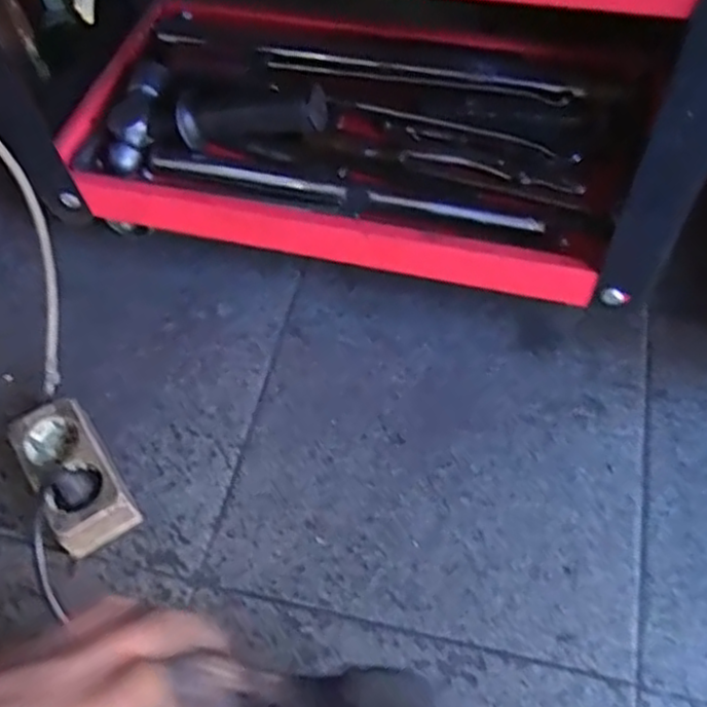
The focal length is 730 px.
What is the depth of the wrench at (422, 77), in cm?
66.1
